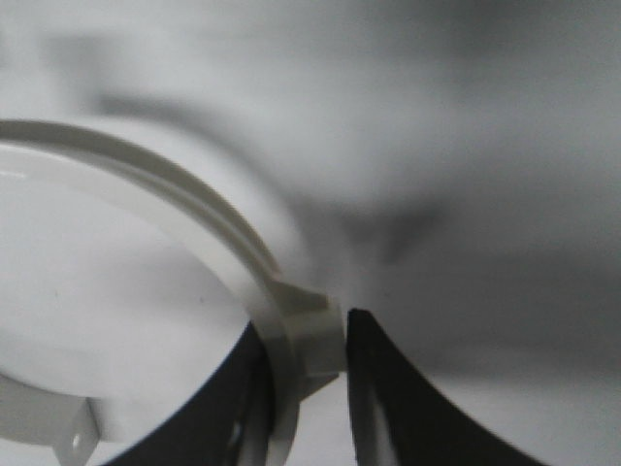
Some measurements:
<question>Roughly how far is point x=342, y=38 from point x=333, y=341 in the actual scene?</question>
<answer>0.072m</answer>
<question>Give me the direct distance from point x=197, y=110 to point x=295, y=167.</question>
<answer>0.030m</answer>
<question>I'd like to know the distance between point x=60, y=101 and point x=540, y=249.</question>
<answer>0.137m</answer>
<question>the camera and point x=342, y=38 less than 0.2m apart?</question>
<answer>yes</answer>
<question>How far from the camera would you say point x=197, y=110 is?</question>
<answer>0.127m</answer>
